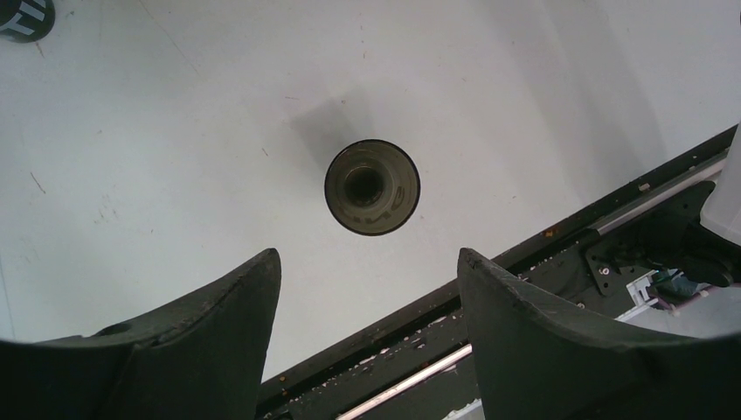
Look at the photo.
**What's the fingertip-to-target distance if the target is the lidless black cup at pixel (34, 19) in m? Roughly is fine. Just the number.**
0.43

